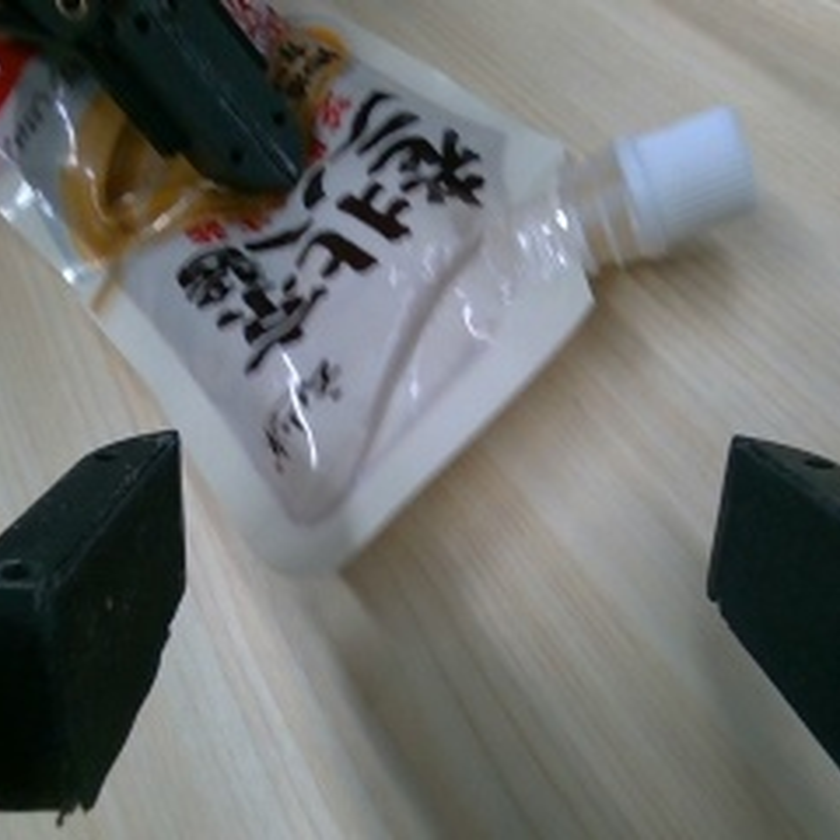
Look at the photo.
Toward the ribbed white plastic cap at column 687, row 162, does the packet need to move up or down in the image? up
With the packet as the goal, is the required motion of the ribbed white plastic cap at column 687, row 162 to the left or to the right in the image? left
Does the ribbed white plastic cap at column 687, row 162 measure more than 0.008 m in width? yes
